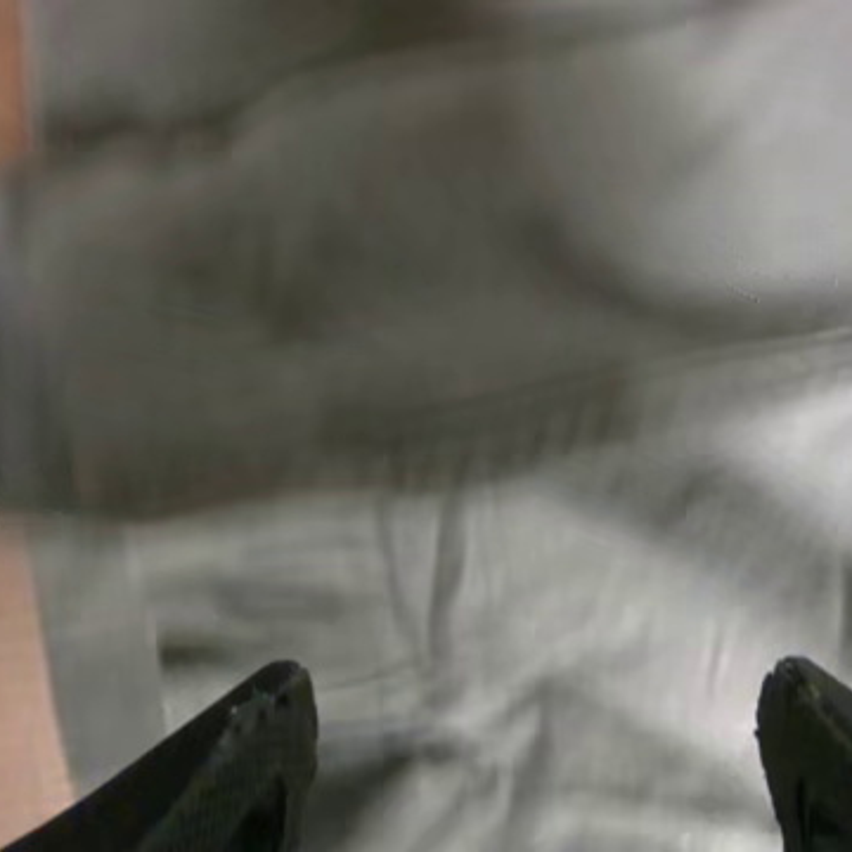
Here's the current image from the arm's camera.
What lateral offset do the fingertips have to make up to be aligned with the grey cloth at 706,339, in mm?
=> Should be 42 mm to the right.
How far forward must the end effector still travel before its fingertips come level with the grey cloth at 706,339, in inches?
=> About 4.3 in, forward only.
